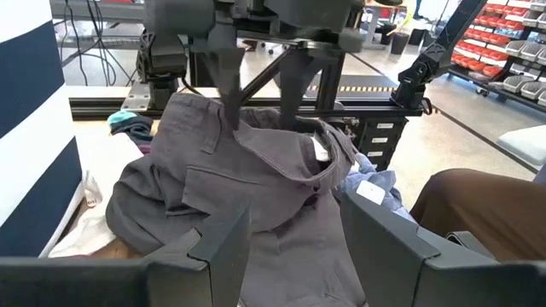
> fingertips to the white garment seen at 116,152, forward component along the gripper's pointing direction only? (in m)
0.28 meters
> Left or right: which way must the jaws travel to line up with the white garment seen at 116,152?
left
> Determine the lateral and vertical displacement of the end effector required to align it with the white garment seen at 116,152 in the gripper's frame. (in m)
0.24 meters left / 0.07 meters down
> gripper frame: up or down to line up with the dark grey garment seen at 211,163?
down
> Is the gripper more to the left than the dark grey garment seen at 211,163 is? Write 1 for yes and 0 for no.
0
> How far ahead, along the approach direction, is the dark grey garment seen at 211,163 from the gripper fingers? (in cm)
14 centimeters
